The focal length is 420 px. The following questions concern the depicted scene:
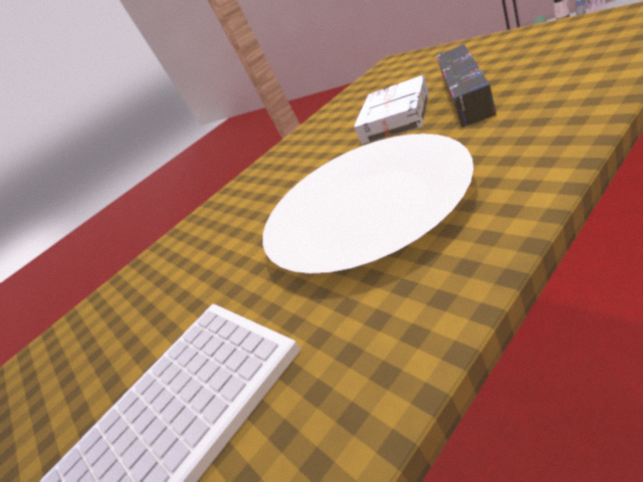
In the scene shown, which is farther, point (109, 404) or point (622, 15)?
point (622, 15)

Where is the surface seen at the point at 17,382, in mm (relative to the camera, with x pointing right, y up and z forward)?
(-367, -171, 505)

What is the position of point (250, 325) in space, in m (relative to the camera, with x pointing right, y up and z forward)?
(-0.062, -0.075, 0.368)

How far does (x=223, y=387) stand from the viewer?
0.320 meters

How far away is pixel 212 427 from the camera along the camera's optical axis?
298mm

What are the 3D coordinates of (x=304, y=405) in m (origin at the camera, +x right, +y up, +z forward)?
(-0.012, -0.116, 0.296)

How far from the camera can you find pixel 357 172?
1.701ft

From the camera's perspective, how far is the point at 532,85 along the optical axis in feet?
1.676

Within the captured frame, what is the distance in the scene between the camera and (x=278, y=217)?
49.3cm

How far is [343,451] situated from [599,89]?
17.40 inches

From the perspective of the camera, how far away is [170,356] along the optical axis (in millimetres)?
385

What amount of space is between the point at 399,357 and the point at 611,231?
141.8 cm

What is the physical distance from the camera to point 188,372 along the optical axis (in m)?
0.357

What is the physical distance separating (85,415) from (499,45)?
2.435ft

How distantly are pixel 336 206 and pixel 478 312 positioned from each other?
0.768 ft

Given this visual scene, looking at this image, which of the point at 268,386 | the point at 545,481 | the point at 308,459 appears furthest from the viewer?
the point at 545,481

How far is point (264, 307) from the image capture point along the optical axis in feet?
1.323

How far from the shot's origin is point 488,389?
1154 mm

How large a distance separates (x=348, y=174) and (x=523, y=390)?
2.992ft

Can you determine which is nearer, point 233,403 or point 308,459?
point 308,459

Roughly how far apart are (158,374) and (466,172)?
33.4cm

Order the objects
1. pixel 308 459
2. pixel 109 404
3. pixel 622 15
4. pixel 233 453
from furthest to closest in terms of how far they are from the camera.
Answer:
pixel 622 15 → pixel 109 404 → pixel 233 453 → pixel 308 459
